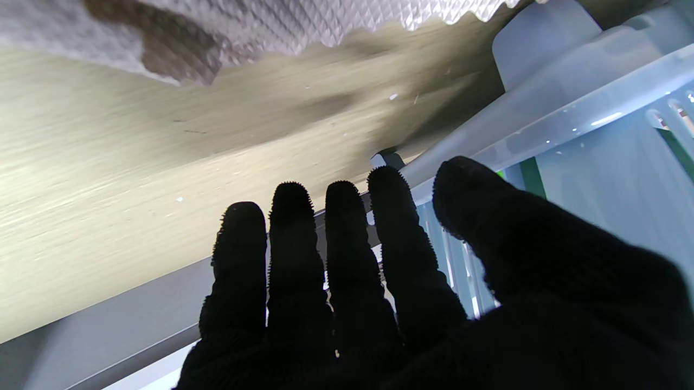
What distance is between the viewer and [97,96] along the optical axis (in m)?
0.090

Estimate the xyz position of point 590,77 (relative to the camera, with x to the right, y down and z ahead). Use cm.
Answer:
(10.5, -5.0, 12.8)

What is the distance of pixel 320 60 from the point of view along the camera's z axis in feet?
0.405

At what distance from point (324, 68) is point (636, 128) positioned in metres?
0.133

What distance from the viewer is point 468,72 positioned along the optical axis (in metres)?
0.211

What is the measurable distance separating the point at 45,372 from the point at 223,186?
0.506m

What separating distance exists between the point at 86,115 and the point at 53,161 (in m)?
0.031

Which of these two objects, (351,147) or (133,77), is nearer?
(133,77)

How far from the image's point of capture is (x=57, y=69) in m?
0.076

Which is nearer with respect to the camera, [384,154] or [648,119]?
[648,119]

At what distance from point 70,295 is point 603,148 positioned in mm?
471

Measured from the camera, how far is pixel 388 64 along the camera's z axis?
151 millimetres

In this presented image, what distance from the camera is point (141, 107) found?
0.102 metres

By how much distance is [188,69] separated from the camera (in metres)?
0.084

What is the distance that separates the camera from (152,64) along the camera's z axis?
0.071m

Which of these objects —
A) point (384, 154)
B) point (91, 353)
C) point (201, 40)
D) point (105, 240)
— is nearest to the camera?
point (201, 40)

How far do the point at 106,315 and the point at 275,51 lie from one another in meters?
0.552

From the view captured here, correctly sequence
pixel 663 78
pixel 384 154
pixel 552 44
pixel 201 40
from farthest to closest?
pixel 384 154, pixel 552 44, pixel 663 78, pixel 201 40

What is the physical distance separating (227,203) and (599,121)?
0.246 meters

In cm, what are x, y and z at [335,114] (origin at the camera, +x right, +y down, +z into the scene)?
(-0.9, -4.7, 17.8)

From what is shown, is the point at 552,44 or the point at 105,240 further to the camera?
the point at 105,240

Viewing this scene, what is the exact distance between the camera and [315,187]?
1.091 ft

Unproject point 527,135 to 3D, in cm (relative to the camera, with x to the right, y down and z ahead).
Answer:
(8.2, -2.7, 13.7)
